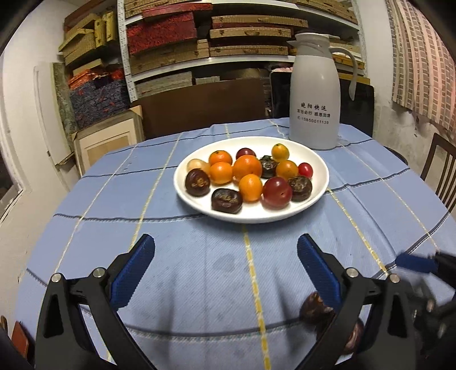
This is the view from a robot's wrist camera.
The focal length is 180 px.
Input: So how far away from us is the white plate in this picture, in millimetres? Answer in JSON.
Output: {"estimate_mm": 185}
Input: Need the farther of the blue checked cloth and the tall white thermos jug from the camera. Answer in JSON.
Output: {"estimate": "tall white thermos jug"}
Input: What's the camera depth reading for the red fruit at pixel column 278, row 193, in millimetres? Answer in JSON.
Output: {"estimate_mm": 214}
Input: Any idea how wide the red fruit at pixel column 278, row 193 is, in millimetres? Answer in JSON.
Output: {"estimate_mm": 39}
